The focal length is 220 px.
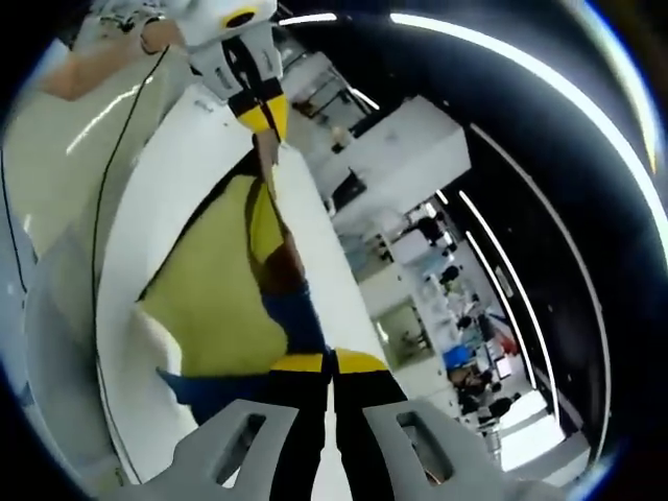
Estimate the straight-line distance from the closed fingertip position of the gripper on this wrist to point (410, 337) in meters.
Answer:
4.134

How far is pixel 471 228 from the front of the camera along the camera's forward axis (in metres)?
6.411

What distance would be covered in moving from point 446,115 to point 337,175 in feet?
6.243

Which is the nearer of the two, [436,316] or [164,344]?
[164,344]

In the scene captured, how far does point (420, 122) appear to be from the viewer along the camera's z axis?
8.536 feet

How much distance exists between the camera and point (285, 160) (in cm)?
150.8

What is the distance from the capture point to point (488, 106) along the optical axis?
5.993ft

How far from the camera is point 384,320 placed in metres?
3.353

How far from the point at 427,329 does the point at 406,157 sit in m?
2.167

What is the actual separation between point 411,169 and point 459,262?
18.427ft

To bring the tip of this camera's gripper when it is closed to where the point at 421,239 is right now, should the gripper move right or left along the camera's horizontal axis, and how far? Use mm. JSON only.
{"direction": "right", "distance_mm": 1050}

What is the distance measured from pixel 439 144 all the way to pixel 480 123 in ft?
2.293

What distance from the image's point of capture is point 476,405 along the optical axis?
1.609 meters

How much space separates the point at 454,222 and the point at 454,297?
3.254m

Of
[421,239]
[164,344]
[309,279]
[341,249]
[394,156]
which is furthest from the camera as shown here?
[394,156]

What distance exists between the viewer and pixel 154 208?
49.6 cm

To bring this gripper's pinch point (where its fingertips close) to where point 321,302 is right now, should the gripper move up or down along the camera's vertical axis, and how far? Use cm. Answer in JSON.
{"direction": "down", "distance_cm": 16.4}

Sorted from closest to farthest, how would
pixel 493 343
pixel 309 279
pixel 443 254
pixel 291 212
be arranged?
1. pixel 309 279
2. pixel 291 212
3. pixel 443 254
4. pixel 493 343

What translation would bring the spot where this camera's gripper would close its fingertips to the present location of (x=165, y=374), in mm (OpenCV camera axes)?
(-345, 195, 176)

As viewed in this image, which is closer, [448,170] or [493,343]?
[448,170]

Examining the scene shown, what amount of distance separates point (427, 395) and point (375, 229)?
2493mm

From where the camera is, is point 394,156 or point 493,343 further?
point 493,343

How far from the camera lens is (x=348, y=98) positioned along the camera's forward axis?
649.9 centimetres

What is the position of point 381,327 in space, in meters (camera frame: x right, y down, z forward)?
(0.778, 1.155, 3.154)

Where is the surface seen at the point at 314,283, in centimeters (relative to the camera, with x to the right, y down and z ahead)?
(-6.7, 14.2, 96.5)

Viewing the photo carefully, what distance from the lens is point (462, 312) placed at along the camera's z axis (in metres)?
4.903

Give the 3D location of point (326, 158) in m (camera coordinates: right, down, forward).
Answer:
(-0.064, -1.539, 3.452)
